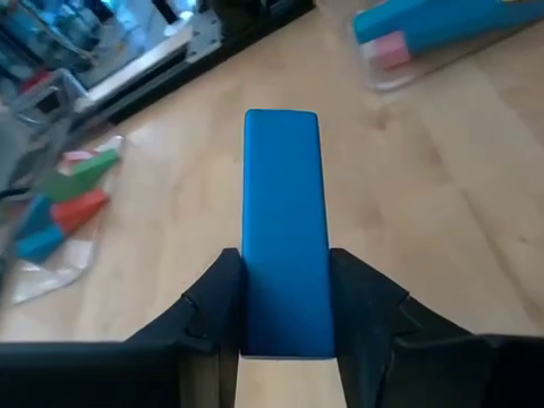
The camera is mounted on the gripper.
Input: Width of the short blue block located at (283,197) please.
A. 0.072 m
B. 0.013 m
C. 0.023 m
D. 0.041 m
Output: C
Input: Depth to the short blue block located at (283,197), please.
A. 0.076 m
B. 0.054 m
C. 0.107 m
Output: C
